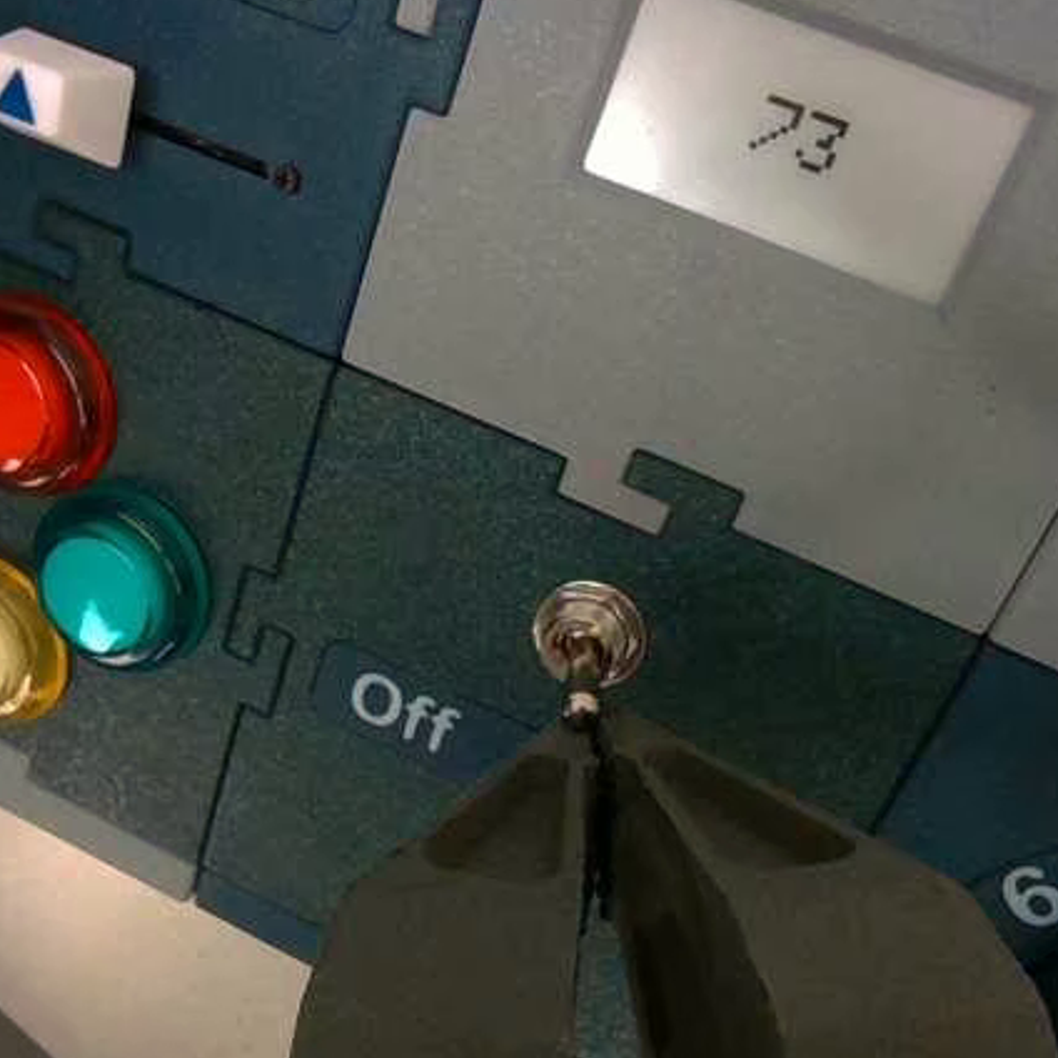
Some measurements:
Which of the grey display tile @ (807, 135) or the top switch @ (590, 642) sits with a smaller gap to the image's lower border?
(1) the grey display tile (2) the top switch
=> (2) the top switch
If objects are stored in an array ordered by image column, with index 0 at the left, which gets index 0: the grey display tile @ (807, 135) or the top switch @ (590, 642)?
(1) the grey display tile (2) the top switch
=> (2) the top switch
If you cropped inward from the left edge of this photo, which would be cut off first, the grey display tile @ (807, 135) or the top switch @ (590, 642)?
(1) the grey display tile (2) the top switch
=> (2) the top switch
